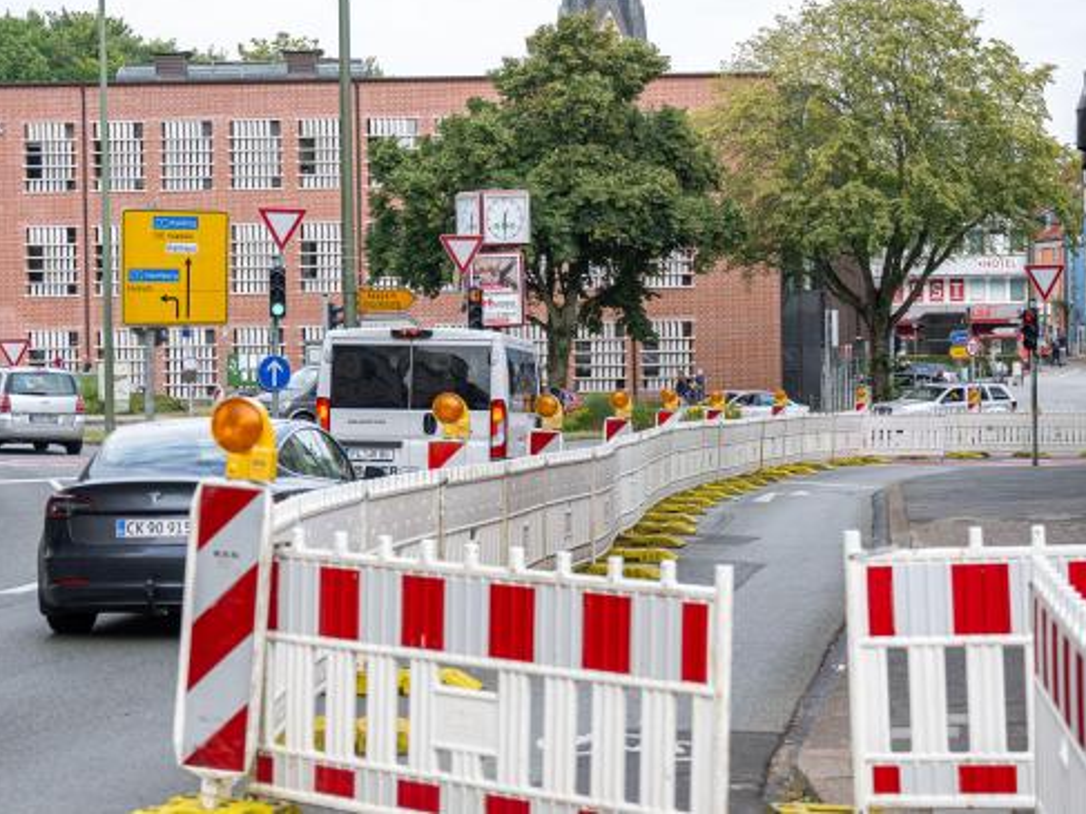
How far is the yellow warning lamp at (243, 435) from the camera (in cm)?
832.0
